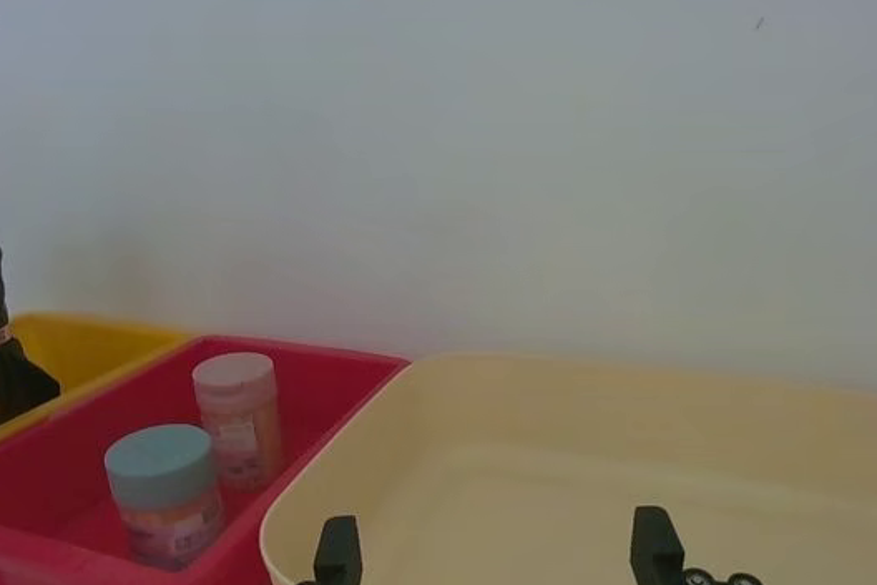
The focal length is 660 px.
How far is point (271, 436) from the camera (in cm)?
42.4
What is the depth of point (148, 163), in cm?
48.4
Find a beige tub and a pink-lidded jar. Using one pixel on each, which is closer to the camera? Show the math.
Beige tub: pixel (494, 474), depth: about 45.0 cm
Pink-lidded jar: pixel (236, 388), depth: about 39.5 cm
Compare the depths: 39.5 < 45.0
Closer: pink-lidded jar
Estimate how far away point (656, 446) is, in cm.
44.4
